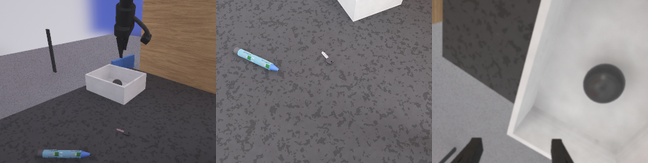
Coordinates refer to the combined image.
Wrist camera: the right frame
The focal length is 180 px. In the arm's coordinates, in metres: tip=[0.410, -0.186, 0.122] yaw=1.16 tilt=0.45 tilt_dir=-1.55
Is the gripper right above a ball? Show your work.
Ball: pixel (604, 83)
Where the gripper would land: (573, 60)
Gap right in the image ~ 0.040 m
Gap up in the image ~ 0.000 m
Image right, in the arm's axes = (cos(yaw), sin(yaw)) = (cos(1.16), sin(1.16)) = (0.399, 0.917)
Image up, in the arm's axes = (-sin(yaw), cos(yaw)) = (-0.917, 0.399)
Move = gap right * image right + gap up * image up = 0.040 * (0.399, 0.917) + 0.000 * (-0.917, 0.399) = (0.016, 0.037) m
Goal = tip + move = (0.410, -0.186) + (0.016, 0.037) = (0.426, -0.149) m
Length of the move = sqrt(0.016**2 + 0.037**2) = 0.040 m
Lined up (within 0.02 m)? 0.040 >= 0.02, so no
